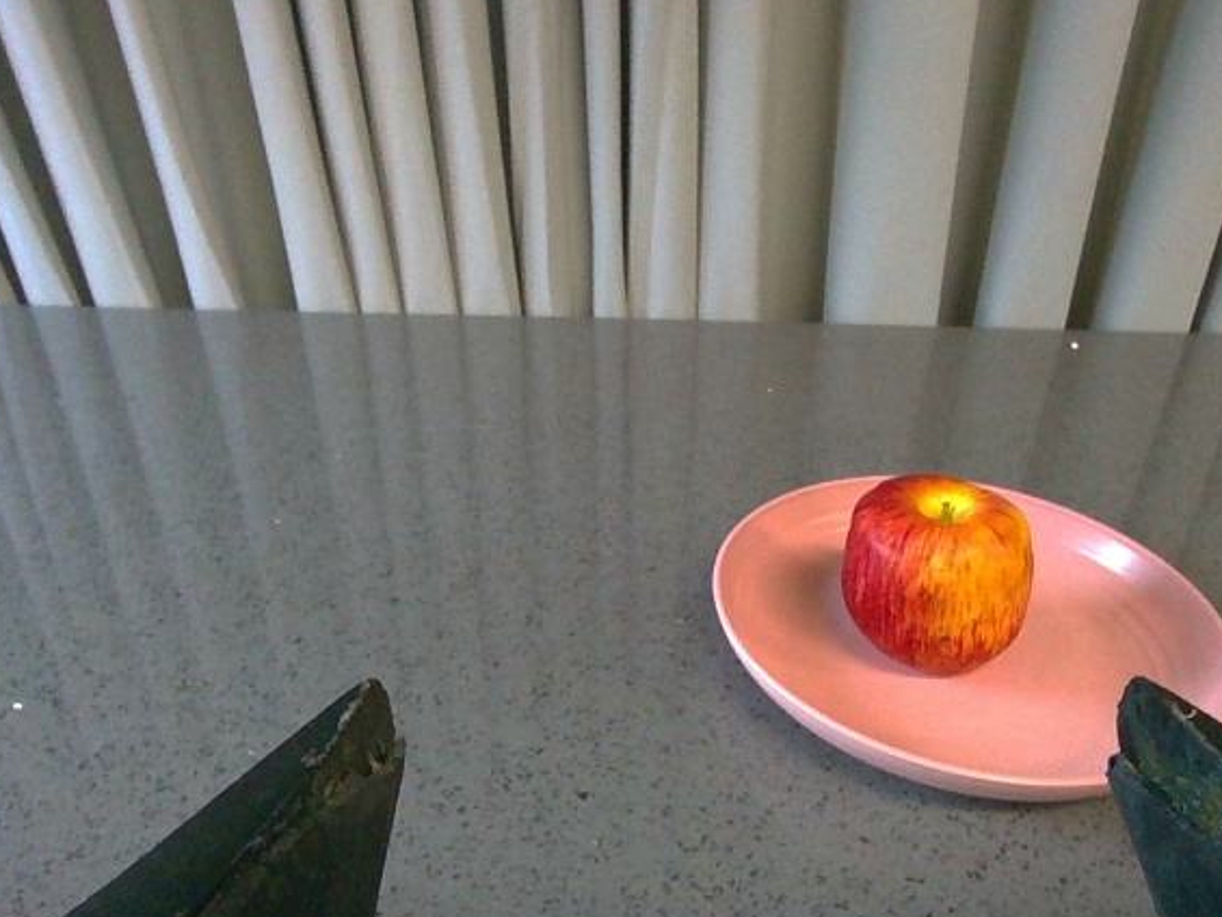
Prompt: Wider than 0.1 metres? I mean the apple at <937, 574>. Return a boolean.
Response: False

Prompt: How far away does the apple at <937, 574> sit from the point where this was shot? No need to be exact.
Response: 30 centimetres.

